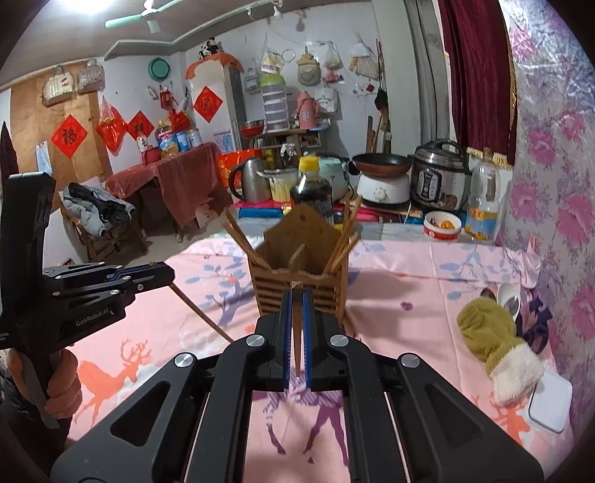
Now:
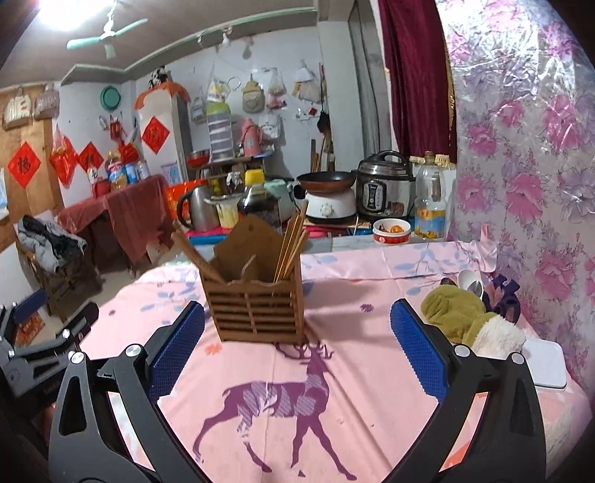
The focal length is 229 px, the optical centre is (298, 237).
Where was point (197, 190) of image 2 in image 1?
[250, 162]
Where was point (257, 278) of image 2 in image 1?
[305, 269]
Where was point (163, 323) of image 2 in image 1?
[208, 297]
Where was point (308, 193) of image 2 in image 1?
[362, 174]
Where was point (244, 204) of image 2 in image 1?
[298, 192]
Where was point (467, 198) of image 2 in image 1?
[520, 204]
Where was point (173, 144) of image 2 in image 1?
[226, 113]
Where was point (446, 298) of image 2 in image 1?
[482, 312]
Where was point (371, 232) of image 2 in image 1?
[422, 223]
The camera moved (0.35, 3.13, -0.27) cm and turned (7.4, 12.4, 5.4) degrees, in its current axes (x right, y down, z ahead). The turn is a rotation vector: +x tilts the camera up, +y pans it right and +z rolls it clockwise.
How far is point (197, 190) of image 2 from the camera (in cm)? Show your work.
Same point in image 1: (250, 162)
Lens distortion: too large to triangulate
Depth ≈ 102.5 cm
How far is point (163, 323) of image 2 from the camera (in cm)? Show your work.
Same point in image 1: (208, 297)
Lens distortion: too large to triangulate
Depth ≈ 38.6 cm
